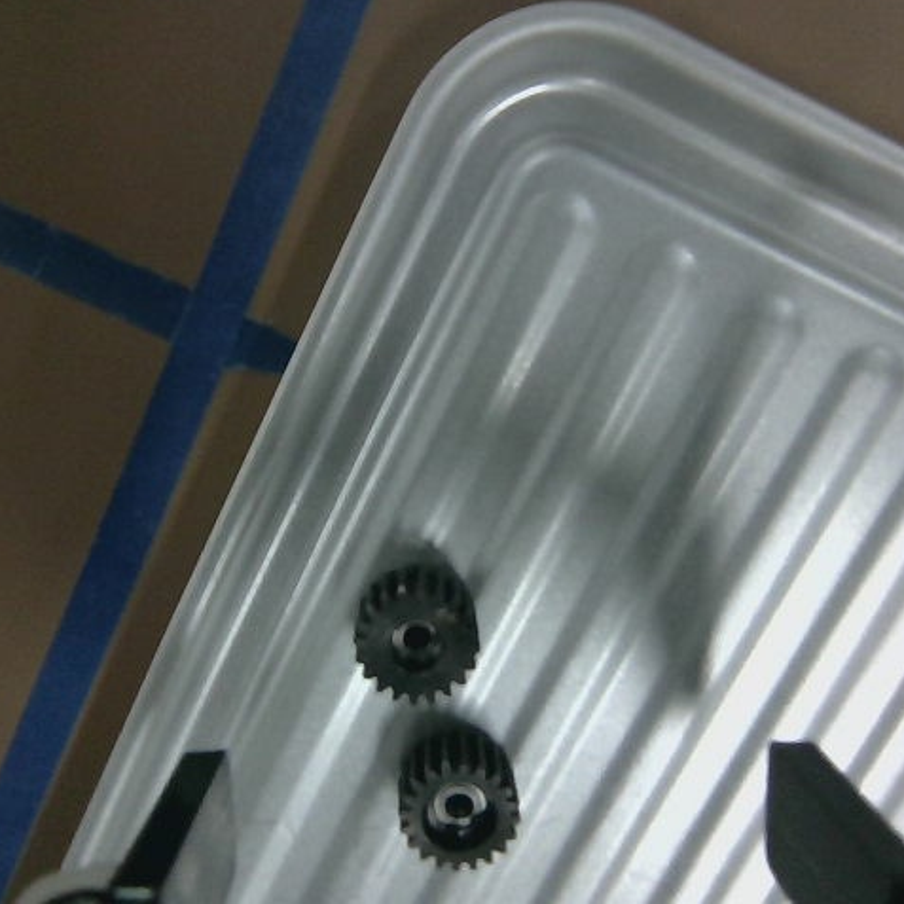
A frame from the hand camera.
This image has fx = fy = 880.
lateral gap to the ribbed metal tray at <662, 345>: Right by 28 millimetres.
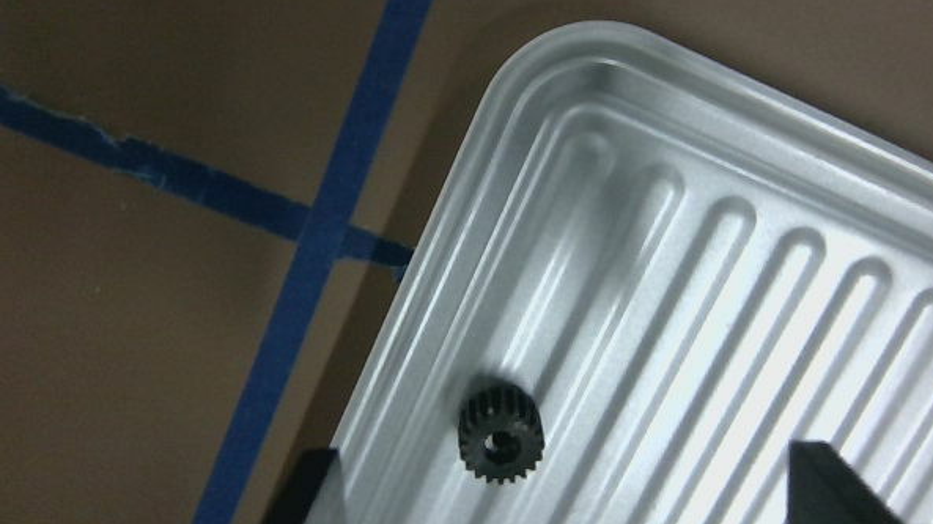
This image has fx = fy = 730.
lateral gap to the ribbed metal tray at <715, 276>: Right by 40 millimetres.
